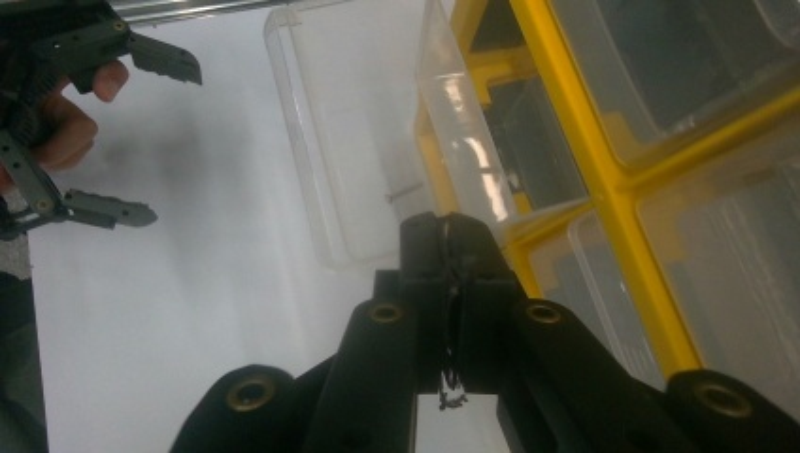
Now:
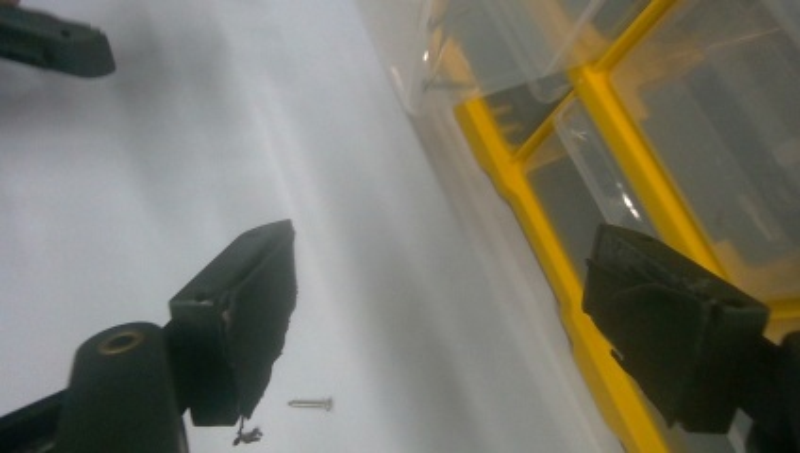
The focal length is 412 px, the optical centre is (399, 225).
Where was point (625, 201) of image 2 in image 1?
hidden
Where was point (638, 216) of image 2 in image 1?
hidden
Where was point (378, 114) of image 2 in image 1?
[372, 207]
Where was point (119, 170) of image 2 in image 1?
[161, 245]
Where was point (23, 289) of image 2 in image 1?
[88, 337]
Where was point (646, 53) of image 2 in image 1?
[549, 252]
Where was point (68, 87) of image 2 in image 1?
[128, 172]
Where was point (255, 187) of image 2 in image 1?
[265, 267]
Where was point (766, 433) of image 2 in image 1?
on the gripper
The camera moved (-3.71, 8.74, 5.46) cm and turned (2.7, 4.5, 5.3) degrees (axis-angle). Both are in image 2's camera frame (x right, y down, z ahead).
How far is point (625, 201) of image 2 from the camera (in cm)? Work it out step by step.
Match in image 1: hidden, so can't triangulate
Depth ≈ 18.9 cm
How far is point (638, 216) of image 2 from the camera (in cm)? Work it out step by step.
Match in image 1: hidden, so can't triangulate
Depth ≈ 18.6 cm
